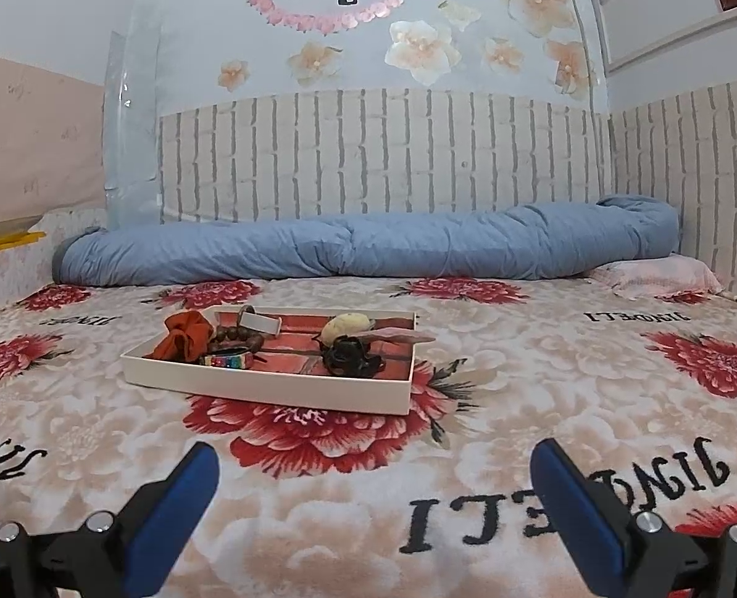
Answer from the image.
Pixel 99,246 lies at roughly 99.0 centimetres from the camera.
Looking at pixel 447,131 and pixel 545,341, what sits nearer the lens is pixel 545,341.
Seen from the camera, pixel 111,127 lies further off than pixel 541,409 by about 87.8 centimetres.
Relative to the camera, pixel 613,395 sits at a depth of 33.3 centimetres.
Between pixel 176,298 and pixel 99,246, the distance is 48.1 centimetres.
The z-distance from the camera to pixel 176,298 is 81.5 centimetres.
